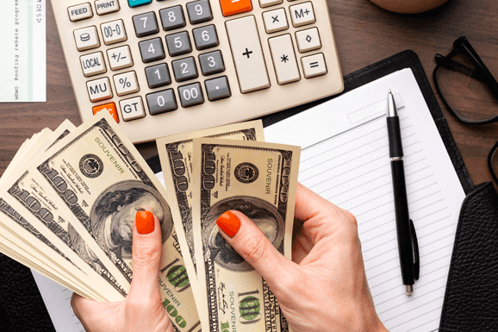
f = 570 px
Let me know the depth of the open notebook.
~412 mm
What is the true length of the ballpoint pen, not its size in pixels?
~145 mm
Please report the distance between the lens and the eyeglasses.
~421 mm
How far away does the ballpoint pen sit from the point where this was shot?
~406 mm
